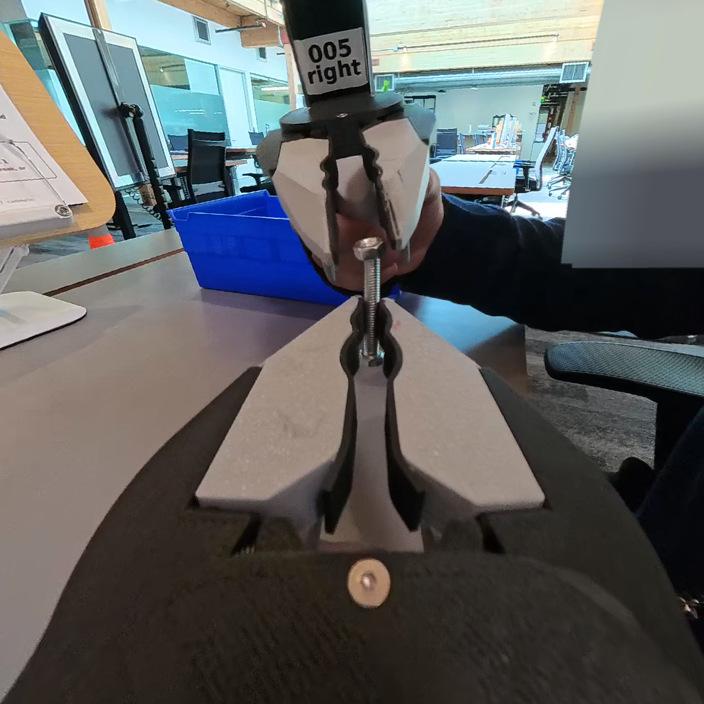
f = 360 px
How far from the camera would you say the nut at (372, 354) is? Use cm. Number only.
13.6

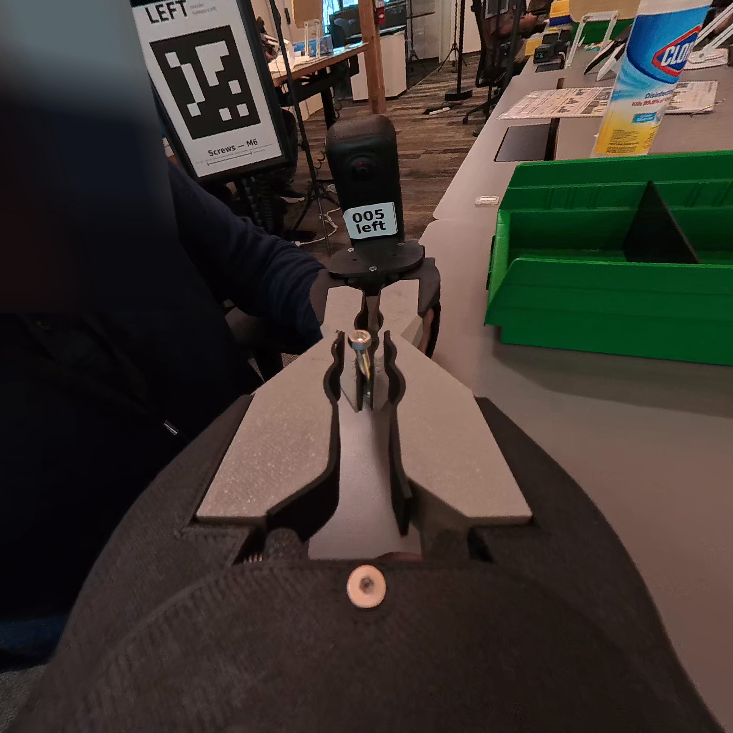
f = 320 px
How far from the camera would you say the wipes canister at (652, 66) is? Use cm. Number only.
46.5

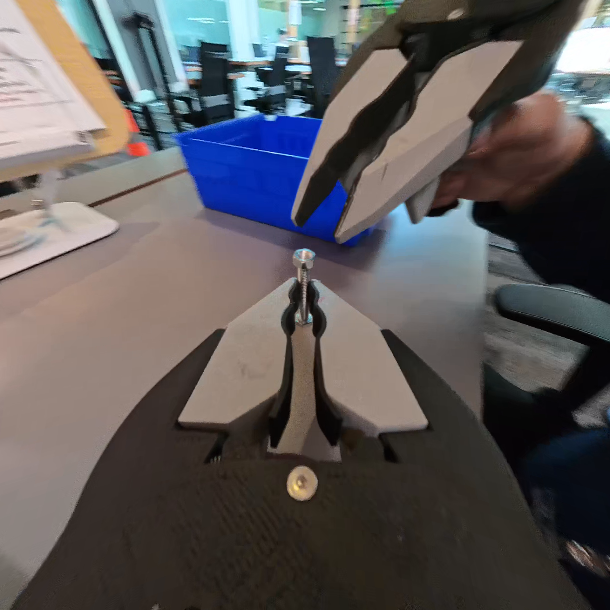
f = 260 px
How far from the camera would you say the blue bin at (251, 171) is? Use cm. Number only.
32.9

